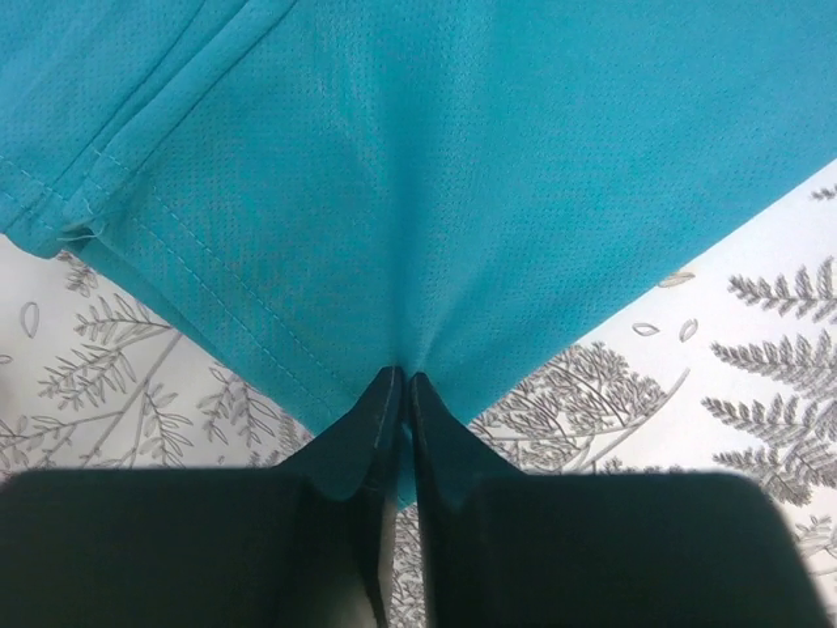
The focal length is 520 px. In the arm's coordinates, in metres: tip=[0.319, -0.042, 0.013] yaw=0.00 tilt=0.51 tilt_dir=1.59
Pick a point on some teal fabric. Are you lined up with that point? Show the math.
Teal fabric: pixel (347, 189)
Where the gripper would land: (403, 380)
Error right in the image ~ -0.015 m
Error up in the image ~ 0.054 m
Image right, in the arm's axes = (cos(yaw), sin(yaw)) = (cos(0.00), sin(0.00)) = (1.000, 0.000)
Image up, in the arm's axes = (-sin(yaw), cos(yaw)) = (0.000, 1.000)
Move = error right * image right + error up * image up = -0.015 * (1.000, 0.000) + 0.054 * (0.000, 1.000) = (-0.015, 0.054) m
Goal = tip + move = (0.319, -0.042) + (-0.015, 0.054) = (0.304, 0.012) m
Length of the move = sqrt((-0.015)**2 + 0.054**2) = 0.056 m
Lined up (within 0.02 m)? 0.056 >= 0.02, so no
